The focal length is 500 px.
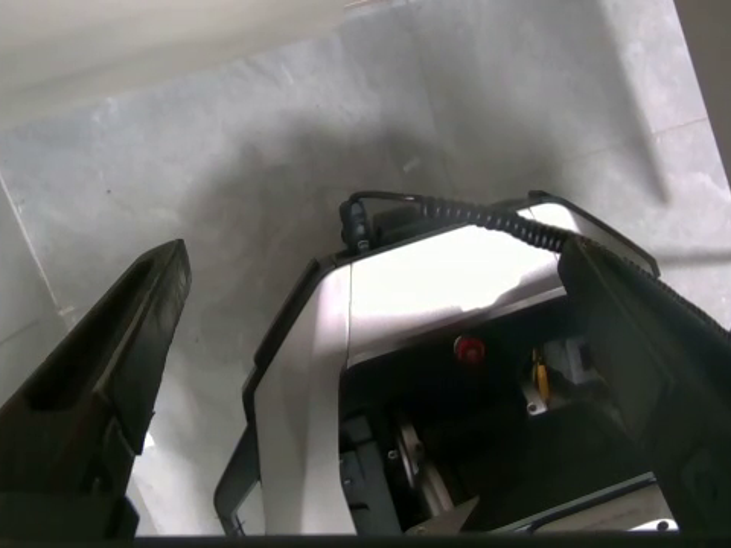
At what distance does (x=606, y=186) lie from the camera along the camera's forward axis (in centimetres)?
75.3

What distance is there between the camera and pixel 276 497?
1.684 ft

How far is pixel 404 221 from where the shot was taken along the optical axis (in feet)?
1.570

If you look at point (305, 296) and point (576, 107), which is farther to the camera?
point (576, 107)

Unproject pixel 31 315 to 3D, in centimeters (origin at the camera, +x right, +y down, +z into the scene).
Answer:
(-40.5, 5.1, 57.7)

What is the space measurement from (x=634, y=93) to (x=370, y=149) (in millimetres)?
391

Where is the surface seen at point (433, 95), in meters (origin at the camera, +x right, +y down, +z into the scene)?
(0.089, -0.238, 0.666)

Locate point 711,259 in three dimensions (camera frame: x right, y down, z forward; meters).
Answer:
(0.563, -0.023, 0.828)

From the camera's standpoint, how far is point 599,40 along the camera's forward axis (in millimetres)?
691

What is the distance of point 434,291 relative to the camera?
47.2cm

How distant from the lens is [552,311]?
1.655ft

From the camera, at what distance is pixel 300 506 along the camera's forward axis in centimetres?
51.7

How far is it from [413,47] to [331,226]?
9.99 inches

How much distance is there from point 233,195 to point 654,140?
61.4cm

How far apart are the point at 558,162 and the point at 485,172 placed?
11.2 centimetres

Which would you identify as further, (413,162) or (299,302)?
(413,162)

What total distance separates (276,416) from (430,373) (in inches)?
6.30

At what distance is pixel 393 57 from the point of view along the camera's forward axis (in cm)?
64.4

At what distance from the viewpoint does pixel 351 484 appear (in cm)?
52.9

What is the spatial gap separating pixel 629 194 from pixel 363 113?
42.5cm

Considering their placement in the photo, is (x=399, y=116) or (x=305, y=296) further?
(x=399, y=116)
